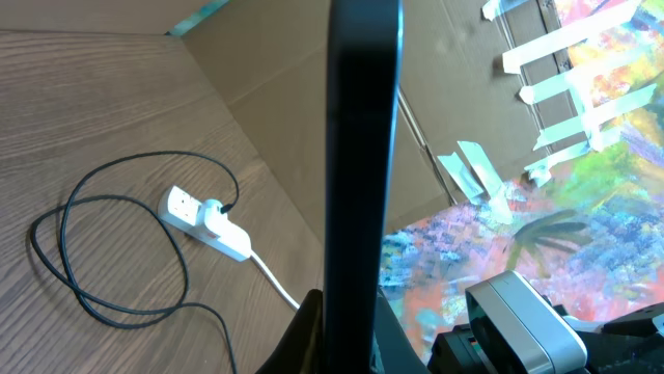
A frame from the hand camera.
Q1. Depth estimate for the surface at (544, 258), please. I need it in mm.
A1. 1126 millimetres

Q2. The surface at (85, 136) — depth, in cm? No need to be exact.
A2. 49 centimetres

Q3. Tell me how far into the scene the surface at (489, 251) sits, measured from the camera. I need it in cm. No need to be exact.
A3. 114 centimetres

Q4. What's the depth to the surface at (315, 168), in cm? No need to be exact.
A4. 102 centimetres

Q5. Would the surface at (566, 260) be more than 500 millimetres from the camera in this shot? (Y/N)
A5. Y

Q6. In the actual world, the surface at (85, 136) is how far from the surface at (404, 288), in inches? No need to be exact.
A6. 41 inches

